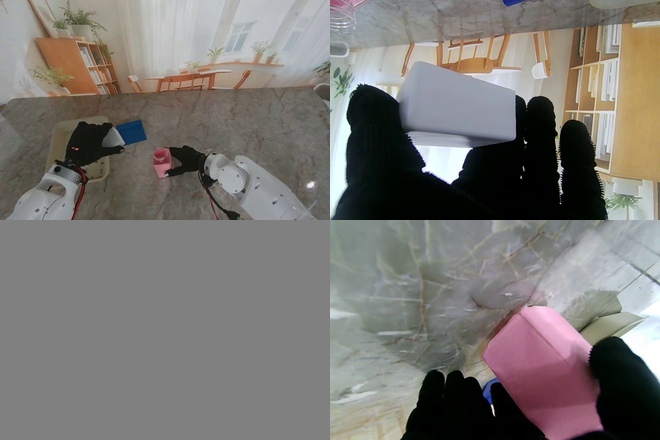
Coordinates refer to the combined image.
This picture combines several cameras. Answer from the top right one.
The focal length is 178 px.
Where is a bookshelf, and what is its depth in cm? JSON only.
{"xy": [637, 98], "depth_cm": 38.7}
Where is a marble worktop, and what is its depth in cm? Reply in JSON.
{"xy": [458, 19], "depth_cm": 45.9}
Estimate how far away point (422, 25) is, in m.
0.513
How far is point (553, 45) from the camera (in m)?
0.488
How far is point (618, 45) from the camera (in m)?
0.420
